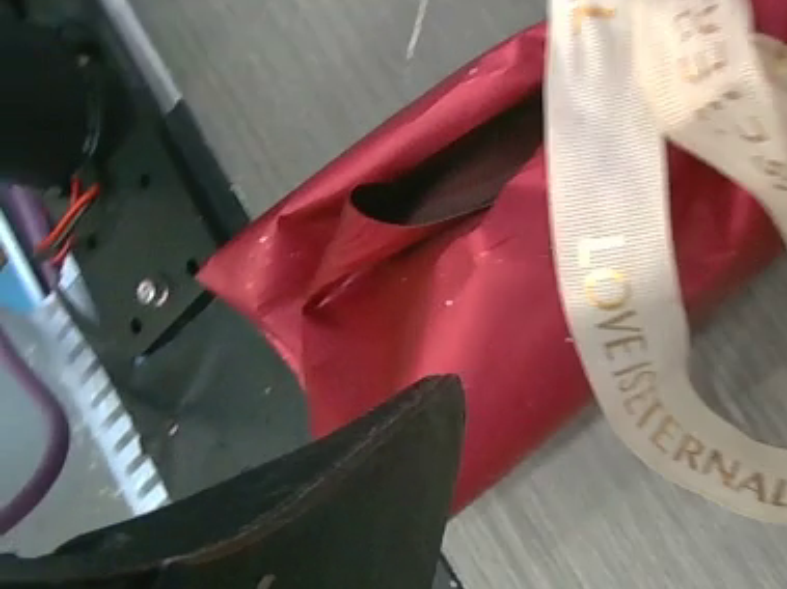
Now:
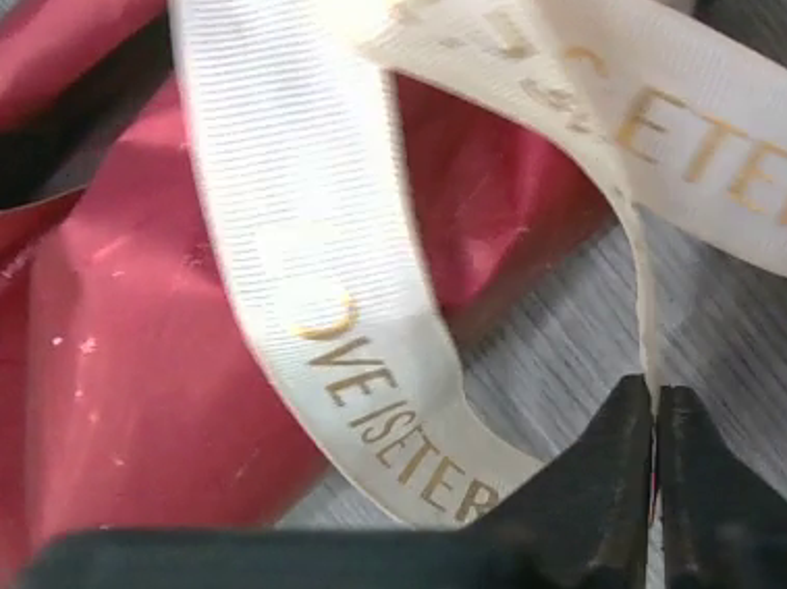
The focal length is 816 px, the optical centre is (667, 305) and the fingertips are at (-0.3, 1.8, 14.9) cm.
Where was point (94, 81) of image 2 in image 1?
[446, 152]
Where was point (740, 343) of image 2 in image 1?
out of view
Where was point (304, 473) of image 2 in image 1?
[554, 415]
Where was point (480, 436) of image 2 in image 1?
[693, 400]
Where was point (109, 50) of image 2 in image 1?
[462, 134]
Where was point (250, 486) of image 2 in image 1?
[530, 415]
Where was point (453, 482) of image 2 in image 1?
[673, 432]
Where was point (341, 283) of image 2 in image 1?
[623, 273]
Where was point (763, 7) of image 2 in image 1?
out of view
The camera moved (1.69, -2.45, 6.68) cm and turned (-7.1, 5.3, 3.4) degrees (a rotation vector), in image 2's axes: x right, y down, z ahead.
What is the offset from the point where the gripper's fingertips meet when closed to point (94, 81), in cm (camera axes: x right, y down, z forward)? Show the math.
Same point in image 1: (446, 152)
Lens distortion: small
Without the rotation = (446, 152) rotated by (7.1, -5.3, -3.4) degrees = (342, 54)
Parallax in x = 342 − 94 = 248 px
Pixels from centre = 342 − 667 = -325 px
Depth = (focal length × move right − pixels from centre × move ahead) ÷ parallax = (816 × 1.69 − (-325) × 6.68) ÷ 248 = (1379.04 − (-2171)) ÷ 248 = 3550.04 ÷ 248 = 14.3 cm
Right of the camera ≈ -10.2 cm
Down from the camera ≈ -4.0 cm
Offset = (right, down, depth) − fingertips = (-10.2, -4.0, 14.3) − (-0.3, 1.8, 14.9) = (-9.9, -5.8, -0.6) cm
Would the fingertips close on that exact spot? no
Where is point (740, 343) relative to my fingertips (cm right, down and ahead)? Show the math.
Same point in image 1: out of view, so can't triangulate
Estimated depth ≈ 15.9 cm
Right of the camera = (x − centre x) × depth ÷ focal length = (740 − 667) × 15.9 ÷ 816 = 1.4 cm
Down from the camera = (y − centre y) × depth ÷ focal length = (343 − 305) × 15.9 ÷ 816 = 0.7 cm
Offset = (right, down, depth) − fingertips = (1.4, 0.7, 15.9) − (-0.3, 1.8, 14.9) = (1.7, -1.1, 1.0) cm
Would the fingertips close on that exact spot? maybe
